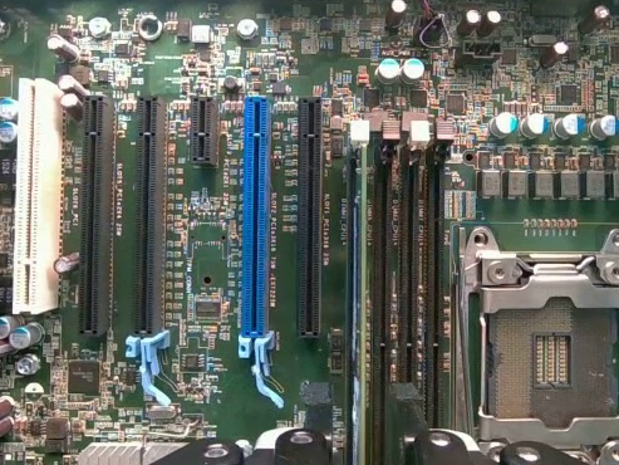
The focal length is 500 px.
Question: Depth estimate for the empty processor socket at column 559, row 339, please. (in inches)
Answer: about 7.6 in

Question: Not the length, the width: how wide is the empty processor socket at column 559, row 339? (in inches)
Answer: about 1.9 in

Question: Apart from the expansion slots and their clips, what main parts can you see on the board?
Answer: Processor socket, memory slots, capacitors and chips

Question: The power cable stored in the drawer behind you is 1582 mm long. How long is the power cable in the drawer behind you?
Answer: 1582 mm

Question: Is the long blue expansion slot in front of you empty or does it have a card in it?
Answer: Empty

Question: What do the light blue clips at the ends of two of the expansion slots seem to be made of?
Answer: They seem to be made of plastic.

